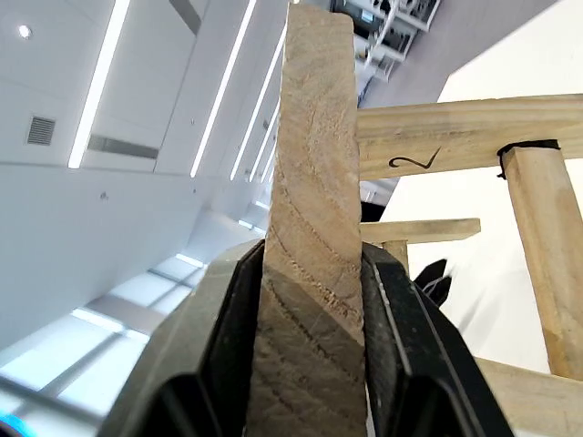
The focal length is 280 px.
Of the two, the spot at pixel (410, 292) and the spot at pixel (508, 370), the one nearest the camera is the spot at pixel (410, 292).
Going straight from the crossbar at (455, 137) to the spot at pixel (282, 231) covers 8.4 cm.
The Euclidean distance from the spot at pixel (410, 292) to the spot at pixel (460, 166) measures 9.7 cm.
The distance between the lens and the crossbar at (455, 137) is 11.3 cm.
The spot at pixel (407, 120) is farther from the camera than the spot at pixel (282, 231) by 2.7 cm.
